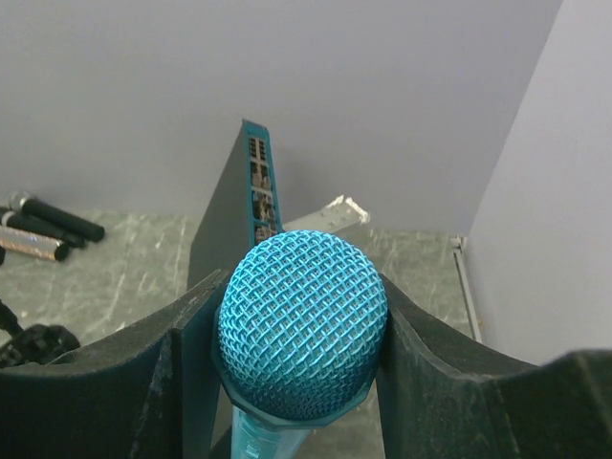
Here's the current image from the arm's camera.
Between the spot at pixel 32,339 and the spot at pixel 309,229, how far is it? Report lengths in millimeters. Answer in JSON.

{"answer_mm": 320}

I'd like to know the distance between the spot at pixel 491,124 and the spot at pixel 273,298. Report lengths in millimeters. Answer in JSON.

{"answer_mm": 706}

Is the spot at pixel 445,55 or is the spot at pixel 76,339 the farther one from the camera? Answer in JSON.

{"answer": "spot at pixel 445,55"}

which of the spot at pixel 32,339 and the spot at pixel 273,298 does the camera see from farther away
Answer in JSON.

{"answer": "spot at pixel 32,339"}

